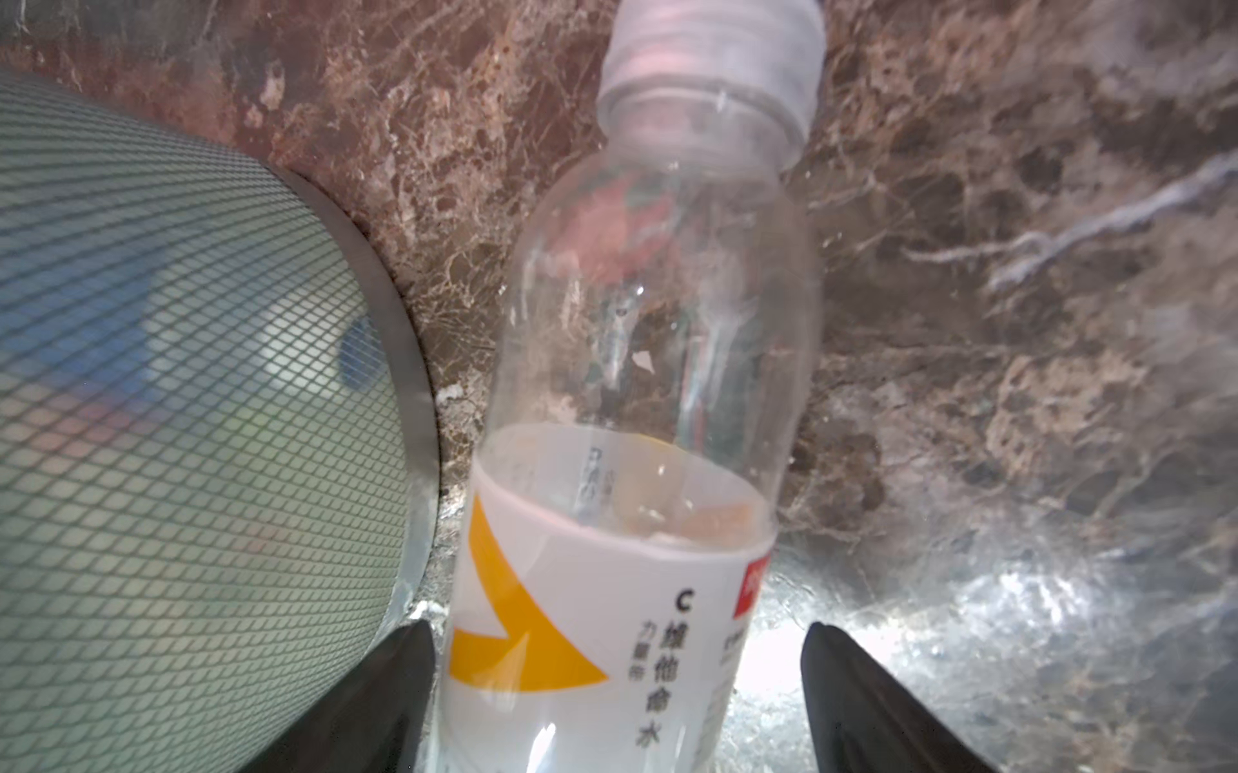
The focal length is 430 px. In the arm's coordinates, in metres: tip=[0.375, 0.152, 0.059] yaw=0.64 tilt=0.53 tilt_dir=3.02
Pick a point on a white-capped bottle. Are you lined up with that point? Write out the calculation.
White-capped bottle: pixel (561, 685)
Spot straight below the gripper: (608, 647)
Offset right in the image ≈ 0.001 m
Offset up in the image ≈ 0.008 m, ignoring height (the point only appears below the landing spot because of the viewpoint)
Image right, in the arm's axes = (cos(yaw), sin(yaw)) = (cos(0.64), sin(0.64)) = (0.802, 0.597)
Image up, in the arm's axes = (-sin(yaw), cos(yaw)) = (-0.597, 0.802)
Move = offset right × image right + offset up × image up = 0.001 × (0.802, 0.597) + 0.008 × (-0.597, 0.802) = (-0.004, 0.007) m
Goal = tip + move = (0.375, 0.152) + (-0.004, 0.007) = (0.371, 0.159) m
Distance to move = √((-0.004)² + 0.007²) = 0.008 m
Lined up (within 0.02 m)? 0.008 < 0.02, so yes
